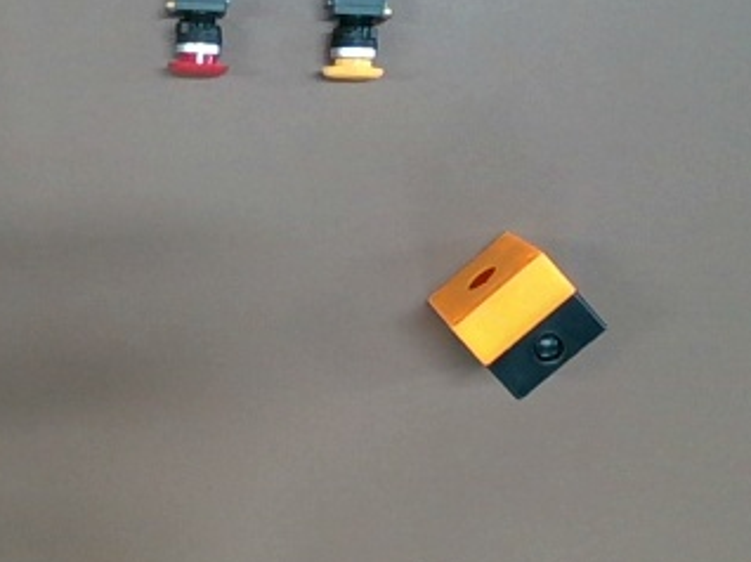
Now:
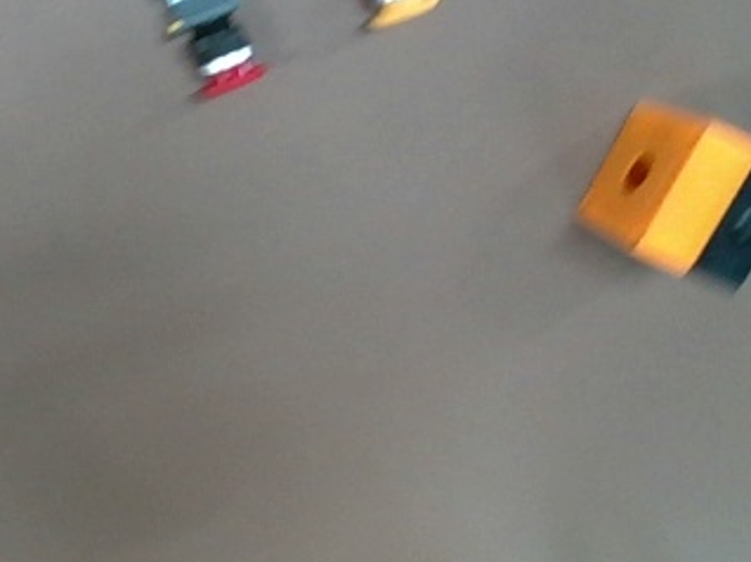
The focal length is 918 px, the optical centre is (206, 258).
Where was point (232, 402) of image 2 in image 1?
[89, 335]
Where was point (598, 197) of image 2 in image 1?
[448, 290]
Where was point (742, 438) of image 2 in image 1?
[493, 554]
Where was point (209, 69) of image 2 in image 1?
[182, 48]
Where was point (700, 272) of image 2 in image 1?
[497, 371]
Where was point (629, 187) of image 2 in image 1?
[470, 287]
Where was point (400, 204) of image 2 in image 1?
[290, 228]
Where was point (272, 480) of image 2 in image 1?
[94, 418]
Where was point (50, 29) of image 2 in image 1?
out of view
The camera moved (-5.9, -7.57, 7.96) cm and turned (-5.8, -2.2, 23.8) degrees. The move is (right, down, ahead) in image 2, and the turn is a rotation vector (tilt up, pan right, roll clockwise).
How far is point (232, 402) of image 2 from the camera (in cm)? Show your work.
In image 1: (89, 335)
Lens distortion: small
Without the rotation = (89, 335) rotated by (5.8, 2.2, -23.8) degrees = (146, 277)
Disparity in y = 277 - 402 = -125 px
Pixels from centre = 277 - 258 = 19 px
Depth = (focal length · move down - pixels from centre · move ahead) / disparity = (918 · (-7.57) - 19 · 7.96) / (-125) = (-6949.26 - 151.24) / (-125) = -7100.5 / (-125) = 56.8 cm
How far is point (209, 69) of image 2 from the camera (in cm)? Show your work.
In image 1: (182, 48)
Lens distortion: small
Without the rotation = (182, 48) rotated by (5.8, 2.2, -23.8) degrees = (112, -28)
Disparity in x = 112 - 209 = -97 px
Pixels from centre = 112 - 206 = -94 px
Depth = (focal length · move right - pixels from centre · move ahead) / disparity = (918 · (-5.9) - (-94) · 7.96) / (-97) = (-5416.2 - (-748.24)) / (-97) = -4667.96 / (-97) = 48.1 cm
